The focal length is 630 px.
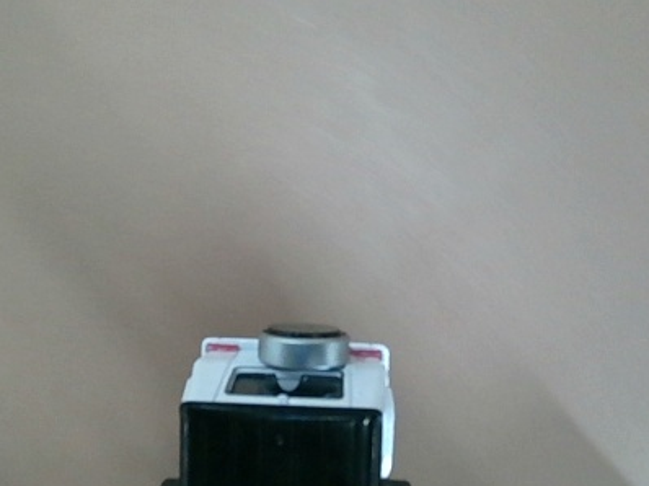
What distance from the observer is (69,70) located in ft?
0.990

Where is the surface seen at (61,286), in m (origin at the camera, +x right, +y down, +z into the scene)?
(-0.128, 0.021, 0.308)

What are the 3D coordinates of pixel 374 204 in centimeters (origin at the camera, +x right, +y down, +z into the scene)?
(2.4, -1.8, 30.6)

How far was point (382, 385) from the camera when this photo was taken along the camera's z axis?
14.5 cm

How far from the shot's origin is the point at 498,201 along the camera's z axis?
0.306 m

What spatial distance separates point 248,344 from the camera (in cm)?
16.2

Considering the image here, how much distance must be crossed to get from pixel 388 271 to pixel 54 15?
197mm

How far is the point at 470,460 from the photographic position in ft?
1.029

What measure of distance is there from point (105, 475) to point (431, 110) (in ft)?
0.798

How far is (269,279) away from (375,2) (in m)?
0.139

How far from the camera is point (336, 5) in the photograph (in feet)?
0.986

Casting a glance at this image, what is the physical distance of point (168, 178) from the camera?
1.000 ft

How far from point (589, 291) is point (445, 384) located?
0.084m

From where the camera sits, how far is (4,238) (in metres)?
0.306

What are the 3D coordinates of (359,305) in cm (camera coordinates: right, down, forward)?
(1.7, 3.1, 30.9)

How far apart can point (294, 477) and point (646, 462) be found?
0.260 m

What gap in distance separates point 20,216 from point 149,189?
0.209 ft

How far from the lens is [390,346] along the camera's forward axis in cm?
31.0
